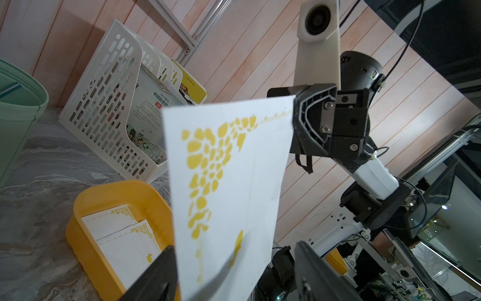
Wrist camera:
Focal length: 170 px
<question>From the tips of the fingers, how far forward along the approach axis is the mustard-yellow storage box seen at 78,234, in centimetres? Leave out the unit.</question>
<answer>10.7</answer>
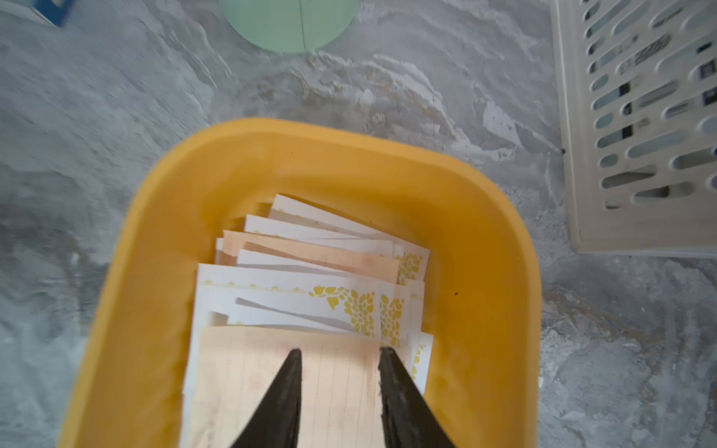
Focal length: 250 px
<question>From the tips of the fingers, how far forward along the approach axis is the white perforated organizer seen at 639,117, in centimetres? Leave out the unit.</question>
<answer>8.8</answer>
